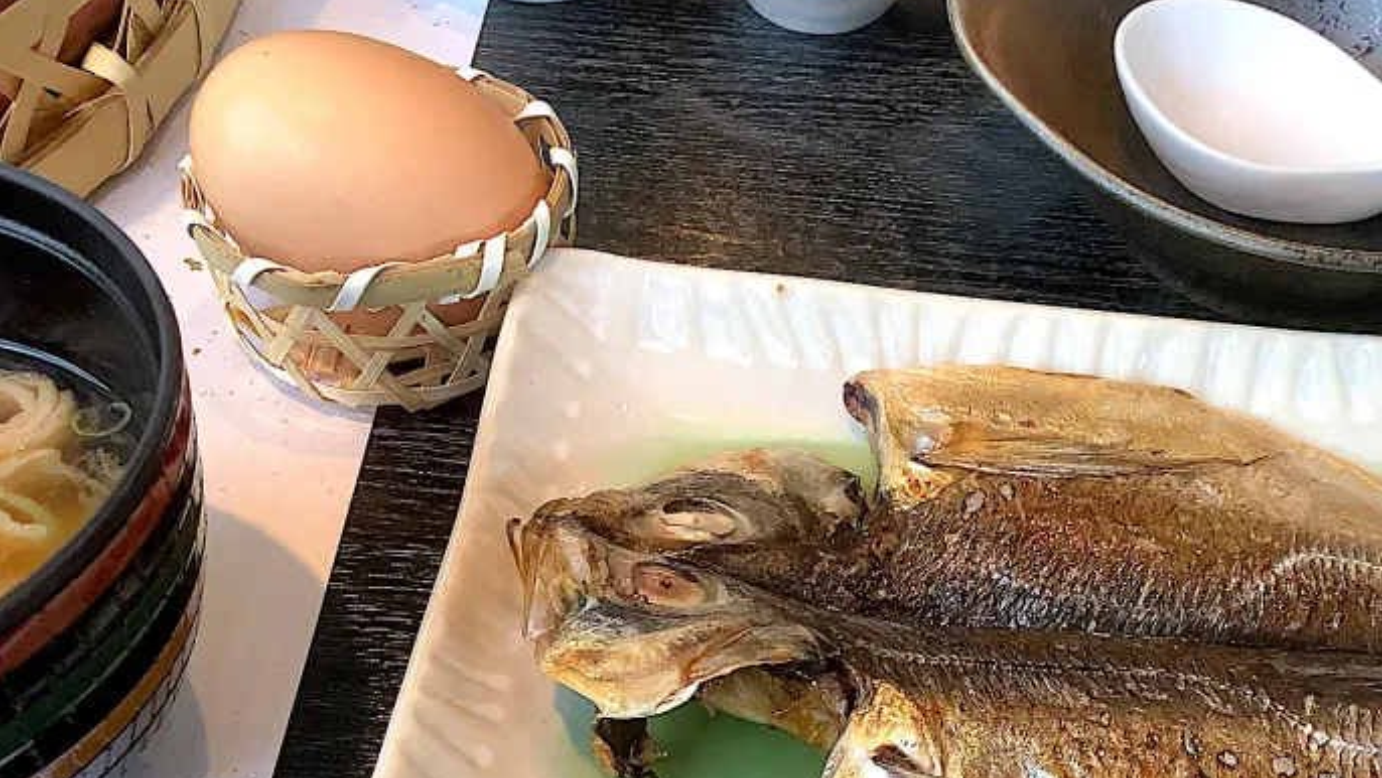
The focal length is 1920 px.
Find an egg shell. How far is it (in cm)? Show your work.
Position in the image: (353, 152)
Endpoints: (188, 127), (542, 184)
Span in pixels = √((542 − 188)² + (184 − 127)²) = 359 px
Physical span ≈ 5.6 cm
Distance from the camera = focal length × physical span / span in pixels = 1920 × 5.6 / 359 = 29.9 cm
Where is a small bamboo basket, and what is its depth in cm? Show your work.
Position in the image: (407, 293)
Endpoints: (250, 349), (573, 216)
Span in pixels = √((573 − 250)² + (349 − 216)²) = 349 px
Physical span ≈ 5.5 cm
Distance from the camera = focal length × physical span / span in pixels = 1920 × 5.5 / 349 = 30.3 cm
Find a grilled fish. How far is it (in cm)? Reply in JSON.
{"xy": [1135, 529], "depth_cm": 29.0}
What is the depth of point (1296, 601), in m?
0.288
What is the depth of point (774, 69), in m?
0.392
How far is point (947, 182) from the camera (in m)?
0.375
